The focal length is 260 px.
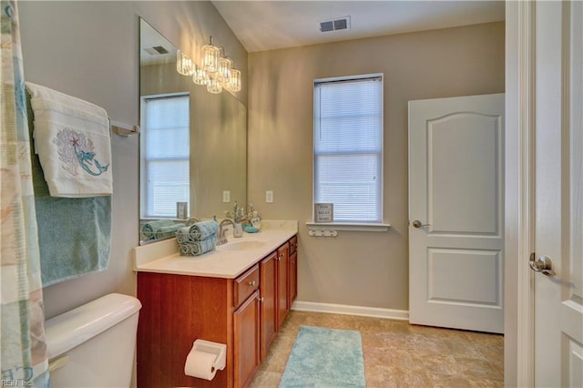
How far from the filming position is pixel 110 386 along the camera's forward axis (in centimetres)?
99

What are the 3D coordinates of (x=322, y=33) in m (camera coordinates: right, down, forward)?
(0.29, -1.52, 2.47)

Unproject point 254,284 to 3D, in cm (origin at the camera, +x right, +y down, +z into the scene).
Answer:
(-21, 53, 152)

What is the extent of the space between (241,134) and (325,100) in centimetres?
92

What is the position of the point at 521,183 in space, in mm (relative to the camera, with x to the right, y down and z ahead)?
(1020, -46, 1164)

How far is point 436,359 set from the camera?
1.88 m

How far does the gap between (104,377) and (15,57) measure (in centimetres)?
107

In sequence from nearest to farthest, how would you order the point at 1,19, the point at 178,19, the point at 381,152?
the point at 1,19
the point at 178,19
the point at 381,152

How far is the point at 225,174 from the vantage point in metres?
2.30

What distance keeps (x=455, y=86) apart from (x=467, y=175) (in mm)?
829

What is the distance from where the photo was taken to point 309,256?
8.68ft

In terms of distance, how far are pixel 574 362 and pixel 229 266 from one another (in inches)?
54.3

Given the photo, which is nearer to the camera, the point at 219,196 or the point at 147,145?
the point at 147,145

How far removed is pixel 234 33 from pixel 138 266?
7.24ft

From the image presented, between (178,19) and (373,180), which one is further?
(373,180)

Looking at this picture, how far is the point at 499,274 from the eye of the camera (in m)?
2.19

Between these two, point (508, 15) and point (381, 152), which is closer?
point (508, 15)

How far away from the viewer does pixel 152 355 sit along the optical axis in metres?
1.32

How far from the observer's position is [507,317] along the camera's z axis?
132 cm

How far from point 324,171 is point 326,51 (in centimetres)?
120

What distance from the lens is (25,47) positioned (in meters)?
0.89

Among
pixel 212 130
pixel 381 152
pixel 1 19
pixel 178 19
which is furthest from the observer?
pixel 381 152

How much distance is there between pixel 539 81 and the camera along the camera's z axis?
1.08 meters
